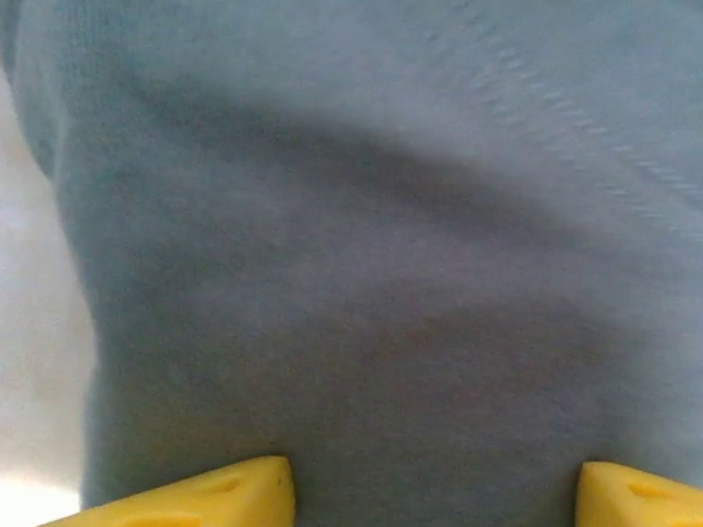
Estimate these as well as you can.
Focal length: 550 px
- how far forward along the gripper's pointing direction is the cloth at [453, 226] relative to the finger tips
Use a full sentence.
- To be level with the cloth at [453, 226], the gripper must still advance 2.1 cm.
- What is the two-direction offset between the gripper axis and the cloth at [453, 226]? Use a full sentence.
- The sideways and vertical offset from the gripper's axis to the cloth at [453, 226] is 0.3 cm right and 3.9 cm up.
